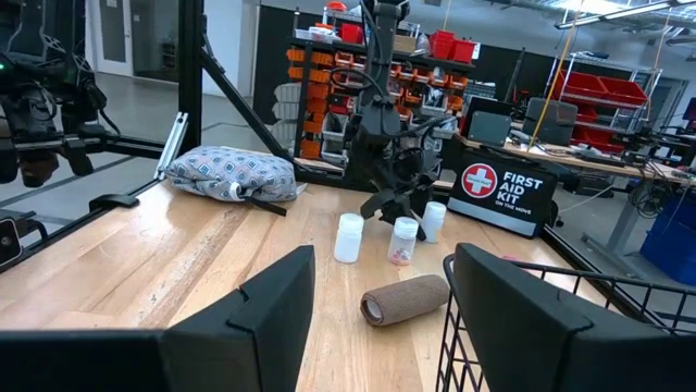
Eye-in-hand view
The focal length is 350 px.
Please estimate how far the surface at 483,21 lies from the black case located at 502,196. Roughly 481.3 cm in a straight line.
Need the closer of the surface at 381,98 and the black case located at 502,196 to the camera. The surface at 381,98 is the nearer one.
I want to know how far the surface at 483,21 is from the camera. It's roughly 460.3 cm from the lens.
